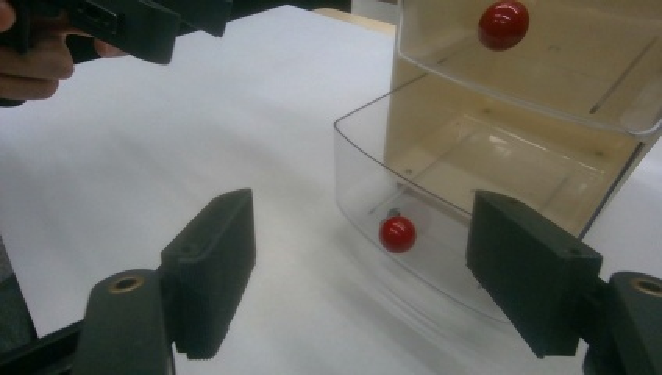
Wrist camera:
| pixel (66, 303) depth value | 20 cm |
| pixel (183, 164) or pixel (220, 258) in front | pixel (220, 258) |
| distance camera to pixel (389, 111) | 22 cm |
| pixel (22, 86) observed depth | 20 cm |
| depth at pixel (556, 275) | 6 cm |
